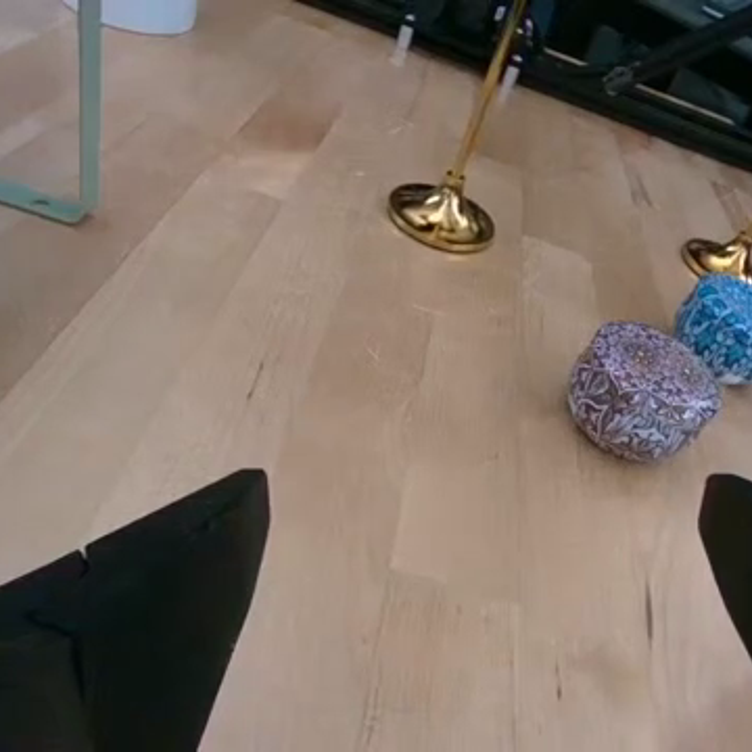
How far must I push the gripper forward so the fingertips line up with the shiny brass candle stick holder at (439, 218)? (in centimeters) 31.3 cm
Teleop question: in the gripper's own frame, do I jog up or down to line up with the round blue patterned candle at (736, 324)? down
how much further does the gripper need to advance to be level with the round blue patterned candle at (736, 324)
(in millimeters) 259 mm
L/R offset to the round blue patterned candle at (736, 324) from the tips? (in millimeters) right 161 mm
